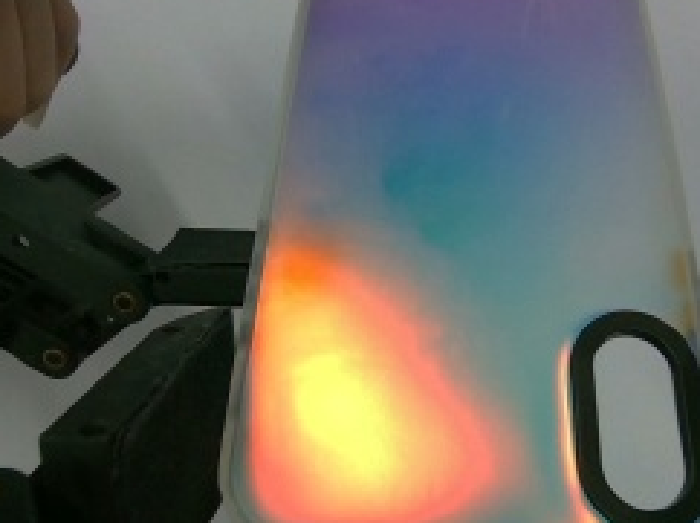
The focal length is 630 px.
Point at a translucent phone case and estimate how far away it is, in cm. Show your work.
Location: (475, 244)
Opposite edges: (255, 261), (692, 261)
Span in pixels = 692 - 255 = 437 px
Actual span ~ 5.9 cm
Distance from the camera = focal length * actual span / span in pixels = 630 * 5.9 / 437 = 8.5 cm
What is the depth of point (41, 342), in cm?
14.4
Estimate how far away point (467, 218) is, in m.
0.088
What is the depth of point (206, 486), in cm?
8.1
